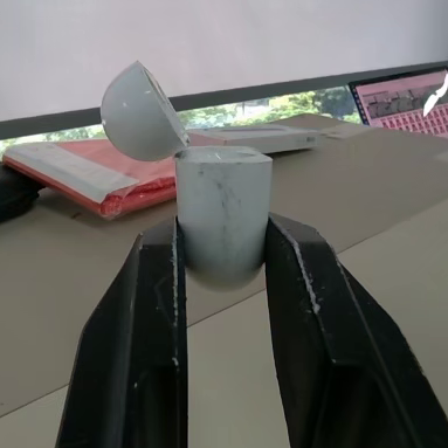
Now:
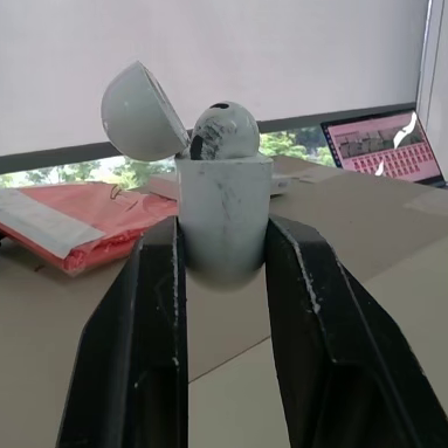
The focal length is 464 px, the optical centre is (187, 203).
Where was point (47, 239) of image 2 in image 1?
[84, 186]
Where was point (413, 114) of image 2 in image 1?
[446, 74]
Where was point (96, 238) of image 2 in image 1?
[131, 184]
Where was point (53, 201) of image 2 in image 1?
[87, 153]
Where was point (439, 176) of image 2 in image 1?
out of view
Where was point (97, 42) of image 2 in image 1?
[124, 2]
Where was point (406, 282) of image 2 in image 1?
[434, 225]
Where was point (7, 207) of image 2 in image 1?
[44, 158]
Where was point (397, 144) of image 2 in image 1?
[427, 103]
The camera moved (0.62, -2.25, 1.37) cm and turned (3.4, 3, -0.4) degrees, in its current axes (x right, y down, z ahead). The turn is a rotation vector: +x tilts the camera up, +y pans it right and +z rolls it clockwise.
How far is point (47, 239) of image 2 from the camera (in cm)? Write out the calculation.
Same point in image 1: (84, 186)
Lens distortion: small
Without the rotation = (84, 186) rotated by (-3.4, -3, 0.4) degrees = (58, 213)
Shift in y = 213 - 239 = -26 px
Pixels from centre = 213 - 203 = 10 px
Depth = (focal length · move down - pixels from centre · move ahead) / shift = (464 · (-2.25) - 10 · 1.37) / (-26) = (-1044 - 13.7) / (-26) = -1057.7 / (-26) = 40.7 cm
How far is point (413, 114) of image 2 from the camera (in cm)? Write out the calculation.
Same point in image 1: (446, 74)
Lens distortion: small
Without the rotation = (446, 74) rotated by (-3.4, -3, 0.4) degrees = (412, 108)
Shift in y = 108 - 114 = -6 px, too small to triangulate
Depth ≈ 109.4 cm
